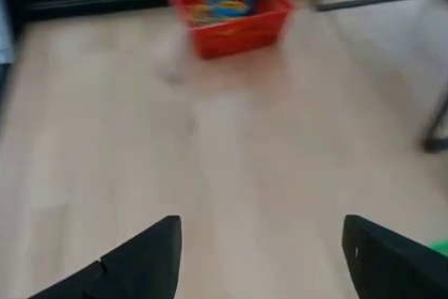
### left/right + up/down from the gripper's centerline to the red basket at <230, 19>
0.016 m left, 0.083 m up

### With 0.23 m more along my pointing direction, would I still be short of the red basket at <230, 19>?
Yes

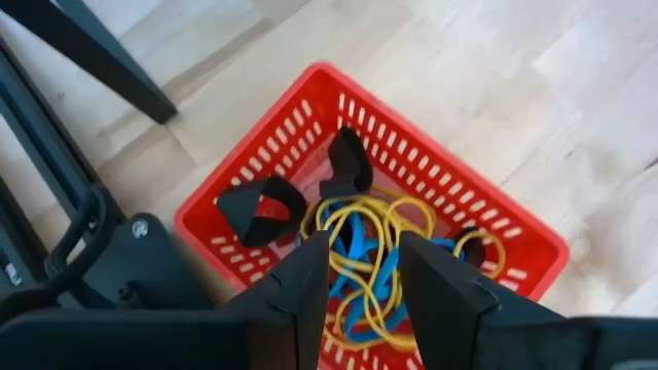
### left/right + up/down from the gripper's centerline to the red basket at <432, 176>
0.043 m right, 0.000 m up

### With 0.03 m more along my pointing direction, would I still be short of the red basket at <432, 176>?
Yes

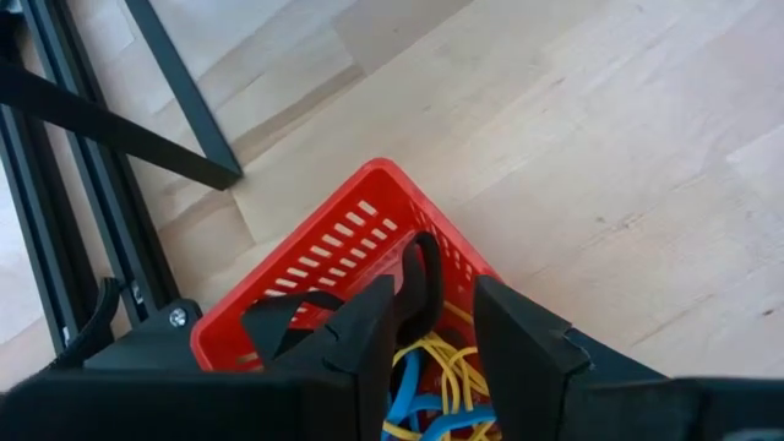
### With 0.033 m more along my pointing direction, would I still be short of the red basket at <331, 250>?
Yes

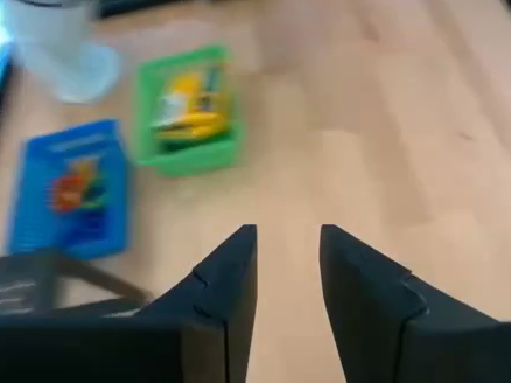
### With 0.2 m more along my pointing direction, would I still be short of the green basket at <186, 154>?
Yes

